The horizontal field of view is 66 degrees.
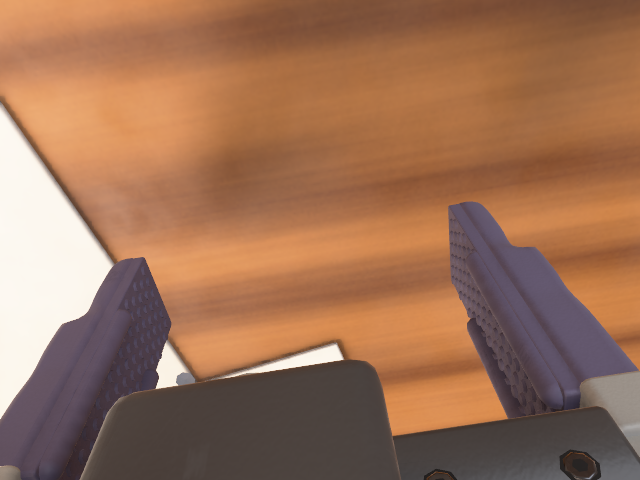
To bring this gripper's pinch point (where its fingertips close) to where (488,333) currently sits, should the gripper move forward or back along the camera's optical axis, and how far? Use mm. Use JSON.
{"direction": "back", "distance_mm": 34}

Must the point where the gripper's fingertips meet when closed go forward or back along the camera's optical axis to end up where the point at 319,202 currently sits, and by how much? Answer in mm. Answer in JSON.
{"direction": "forward", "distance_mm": 36}

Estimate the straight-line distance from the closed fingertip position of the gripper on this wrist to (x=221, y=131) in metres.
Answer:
0.060

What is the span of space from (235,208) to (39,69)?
0.266 ft

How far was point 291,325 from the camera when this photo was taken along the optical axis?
22.5cm

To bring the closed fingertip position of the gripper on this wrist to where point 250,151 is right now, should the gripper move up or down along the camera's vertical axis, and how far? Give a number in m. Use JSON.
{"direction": "up", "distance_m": 0.042}

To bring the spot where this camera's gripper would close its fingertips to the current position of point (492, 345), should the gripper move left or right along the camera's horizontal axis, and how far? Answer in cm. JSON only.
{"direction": "right", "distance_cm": 4.9}

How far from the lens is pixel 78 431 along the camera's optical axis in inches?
3.89

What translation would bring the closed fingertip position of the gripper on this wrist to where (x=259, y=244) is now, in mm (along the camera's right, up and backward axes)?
(-19, 7, -44)

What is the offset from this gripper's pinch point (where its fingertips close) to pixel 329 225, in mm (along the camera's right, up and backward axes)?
(10, 15, -41)

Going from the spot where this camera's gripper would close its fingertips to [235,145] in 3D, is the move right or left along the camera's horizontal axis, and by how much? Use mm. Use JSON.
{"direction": "left", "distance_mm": 25}

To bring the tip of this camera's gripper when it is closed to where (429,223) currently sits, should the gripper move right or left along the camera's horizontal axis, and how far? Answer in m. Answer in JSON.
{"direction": "right", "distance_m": 0.051}

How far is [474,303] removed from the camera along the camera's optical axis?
0.135m

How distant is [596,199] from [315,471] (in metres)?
0.195

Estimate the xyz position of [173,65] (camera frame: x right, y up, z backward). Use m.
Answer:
(-0.050, 0.059, -0.165)

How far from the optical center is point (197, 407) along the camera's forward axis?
52mm

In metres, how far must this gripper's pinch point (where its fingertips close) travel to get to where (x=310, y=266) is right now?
0.051

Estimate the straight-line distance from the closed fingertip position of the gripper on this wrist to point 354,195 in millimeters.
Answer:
48

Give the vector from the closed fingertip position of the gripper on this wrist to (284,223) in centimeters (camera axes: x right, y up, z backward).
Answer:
(-0.9, 1.6, -4.0)

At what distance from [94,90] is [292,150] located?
7.1 centimetres
